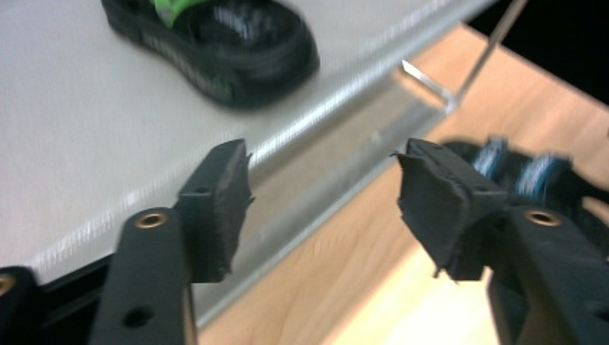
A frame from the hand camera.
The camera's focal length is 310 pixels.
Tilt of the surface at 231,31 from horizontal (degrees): 7
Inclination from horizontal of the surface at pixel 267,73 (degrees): 55
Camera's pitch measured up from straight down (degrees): 32
